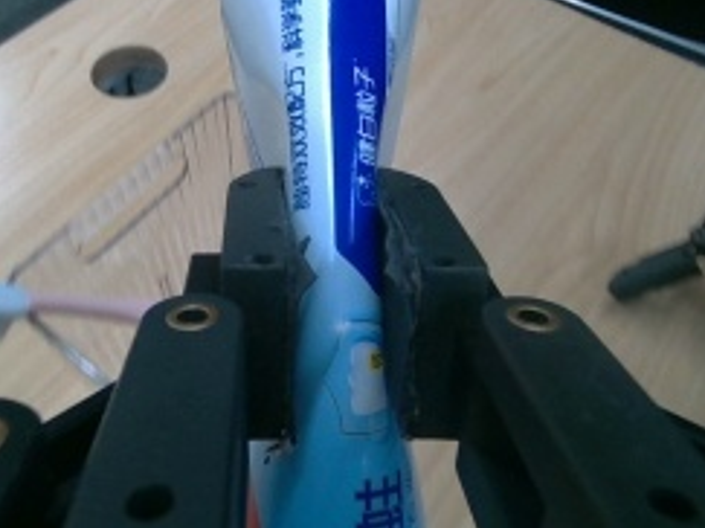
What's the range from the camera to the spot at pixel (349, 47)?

Roughly 9.7cm.

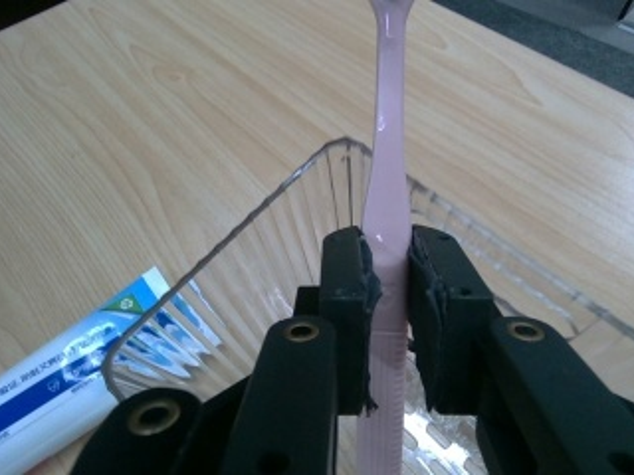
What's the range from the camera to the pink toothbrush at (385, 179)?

Roughly 9.5cm.

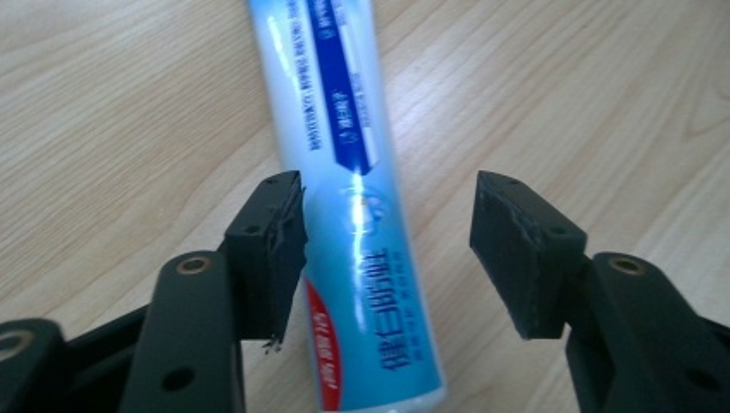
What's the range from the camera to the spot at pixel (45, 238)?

Roughly 13.7cm.

